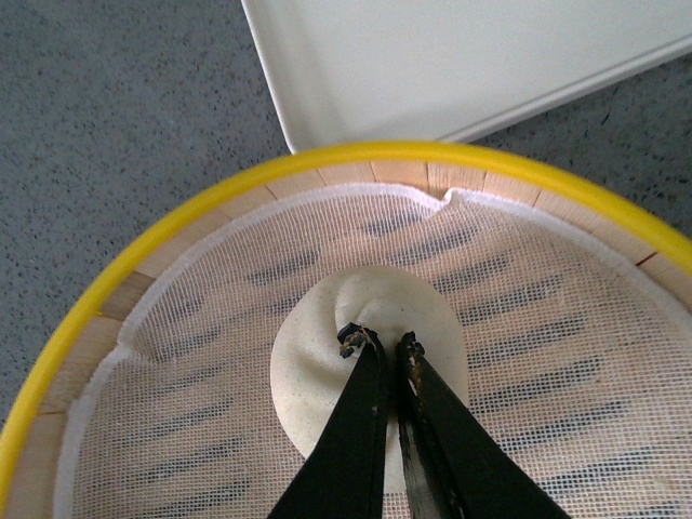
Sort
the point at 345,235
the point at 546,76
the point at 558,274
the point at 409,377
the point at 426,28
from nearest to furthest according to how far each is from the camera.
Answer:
the point at 409,377
the point at 558,274
the point at 345,235
the point at 546,76
the point at 426,28

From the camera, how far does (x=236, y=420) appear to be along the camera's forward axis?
0.155m

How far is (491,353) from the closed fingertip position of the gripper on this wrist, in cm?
5.9

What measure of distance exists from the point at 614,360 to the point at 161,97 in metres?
0.261

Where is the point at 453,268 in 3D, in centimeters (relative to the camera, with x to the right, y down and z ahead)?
(3.8, 0.1, 15.4)

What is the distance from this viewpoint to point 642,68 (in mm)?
182

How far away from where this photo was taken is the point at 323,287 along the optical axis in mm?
109

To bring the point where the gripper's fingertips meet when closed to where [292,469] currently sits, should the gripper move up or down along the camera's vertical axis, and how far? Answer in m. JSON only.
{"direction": "down", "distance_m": 0.048}

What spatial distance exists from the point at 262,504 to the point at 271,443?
0.019 m

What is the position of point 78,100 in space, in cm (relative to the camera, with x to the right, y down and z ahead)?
(-17.1, -10.6, 27.3)

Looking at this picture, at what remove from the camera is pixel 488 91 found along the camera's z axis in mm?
199

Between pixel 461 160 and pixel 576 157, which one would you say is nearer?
pixel 461 160

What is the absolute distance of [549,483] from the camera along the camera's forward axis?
0.129 m

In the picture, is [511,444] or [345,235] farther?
[345,235]

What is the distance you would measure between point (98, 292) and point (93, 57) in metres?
0.220

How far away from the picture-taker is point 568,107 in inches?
7.37

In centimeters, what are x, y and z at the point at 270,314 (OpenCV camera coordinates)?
(-2.8, 1.8, 16.4)

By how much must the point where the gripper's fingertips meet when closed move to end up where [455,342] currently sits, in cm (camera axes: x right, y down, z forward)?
(1.8, -0.3, 0.2)

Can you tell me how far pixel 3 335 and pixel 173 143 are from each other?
0.138 metres

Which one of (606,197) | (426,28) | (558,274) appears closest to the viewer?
(606,197)

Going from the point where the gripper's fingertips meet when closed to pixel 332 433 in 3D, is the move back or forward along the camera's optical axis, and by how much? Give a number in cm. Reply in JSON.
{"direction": "back", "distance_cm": 3.3}

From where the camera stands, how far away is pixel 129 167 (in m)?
0.243

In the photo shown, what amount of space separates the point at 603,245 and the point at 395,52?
150mm

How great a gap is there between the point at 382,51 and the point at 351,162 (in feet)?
0.383

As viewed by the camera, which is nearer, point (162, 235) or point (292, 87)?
point (162, 235)

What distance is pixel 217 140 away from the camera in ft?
0.760

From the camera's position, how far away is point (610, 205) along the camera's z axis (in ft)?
0.377
